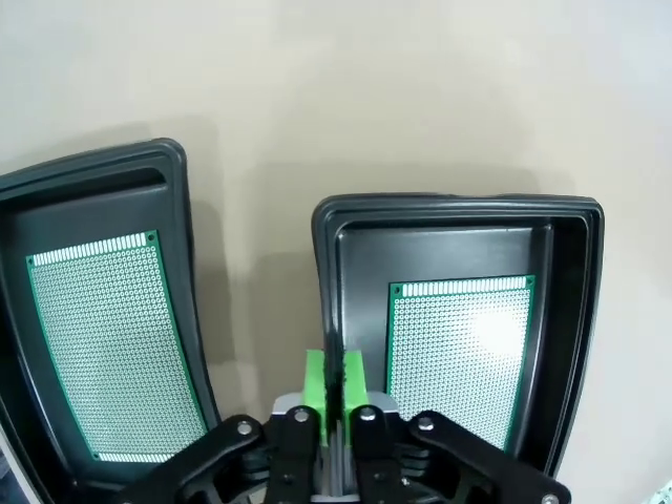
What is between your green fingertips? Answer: The edge of the right-hand black tray
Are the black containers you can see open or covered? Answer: Open
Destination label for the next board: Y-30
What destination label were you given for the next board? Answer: Y-30
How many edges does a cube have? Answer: A cube has twelve edges.
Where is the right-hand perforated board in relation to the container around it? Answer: Inside the container
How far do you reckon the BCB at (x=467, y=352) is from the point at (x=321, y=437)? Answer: 10 cm.
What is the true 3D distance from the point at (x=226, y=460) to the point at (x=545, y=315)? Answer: 17 cm.
